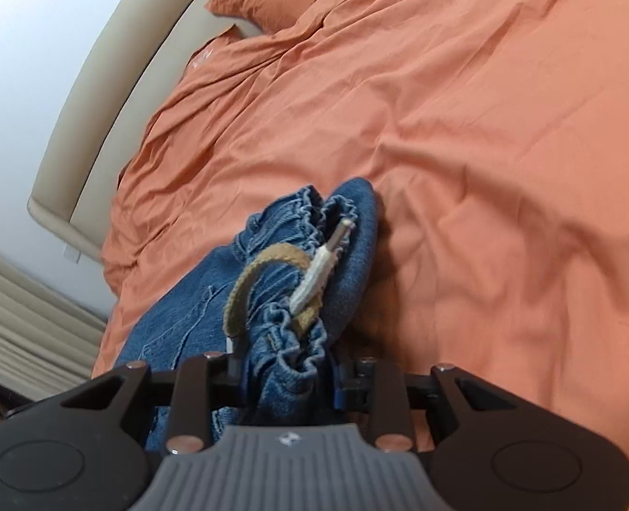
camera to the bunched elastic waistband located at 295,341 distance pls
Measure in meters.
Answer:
Around 0.112 m.
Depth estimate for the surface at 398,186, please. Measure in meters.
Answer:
Estimated at 0.238 m.
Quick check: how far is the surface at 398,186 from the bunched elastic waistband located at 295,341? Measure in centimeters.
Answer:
It comes to 16.1 cm.
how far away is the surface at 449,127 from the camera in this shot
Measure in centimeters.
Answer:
It's 22.5 cm away.
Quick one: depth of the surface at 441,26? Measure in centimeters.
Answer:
I'd say 27.9 cm.
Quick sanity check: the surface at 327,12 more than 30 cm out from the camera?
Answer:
Yes.
